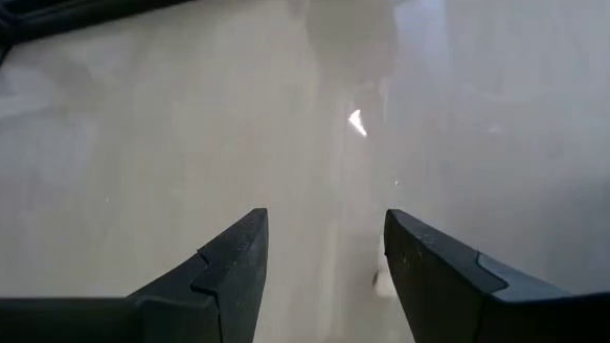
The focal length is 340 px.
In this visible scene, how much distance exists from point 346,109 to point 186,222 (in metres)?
0.120

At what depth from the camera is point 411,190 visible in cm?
17.3

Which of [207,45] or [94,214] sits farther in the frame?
[207,45]

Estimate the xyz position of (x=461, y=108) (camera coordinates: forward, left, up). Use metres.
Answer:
(0.184, -0.085, 0.034)

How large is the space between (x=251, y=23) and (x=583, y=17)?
0.216 meters

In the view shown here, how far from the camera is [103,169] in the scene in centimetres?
25.1

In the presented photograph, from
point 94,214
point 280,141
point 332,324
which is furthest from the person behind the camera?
point 94,214

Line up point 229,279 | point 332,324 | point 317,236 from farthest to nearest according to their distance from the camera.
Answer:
point 317,236
point 332,324
point 229,279

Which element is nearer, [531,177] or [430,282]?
[430,282]

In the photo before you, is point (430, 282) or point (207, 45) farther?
point (207, 45)

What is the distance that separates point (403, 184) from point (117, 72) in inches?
10.56

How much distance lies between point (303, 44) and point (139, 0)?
0.190 m

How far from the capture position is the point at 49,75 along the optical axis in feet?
1.102

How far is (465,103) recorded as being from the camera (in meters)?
0.185

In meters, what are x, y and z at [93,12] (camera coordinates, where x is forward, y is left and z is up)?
(0.339, 0.214, 0.162)

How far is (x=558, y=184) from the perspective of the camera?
15.4 cm

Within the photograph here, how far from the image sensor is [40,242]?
23.9 centimetres

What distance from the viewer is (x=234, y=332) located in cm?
6.8

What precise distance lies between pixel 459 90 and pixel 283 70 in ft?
0.380

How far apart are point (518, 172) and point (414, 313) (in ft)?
0.364

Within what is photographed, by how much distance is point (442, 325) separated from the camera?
0.244 ft

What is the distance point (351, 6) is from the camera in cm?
24.4

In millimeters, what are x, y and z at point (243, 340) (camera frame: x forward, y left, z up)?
(76, 14, -38)
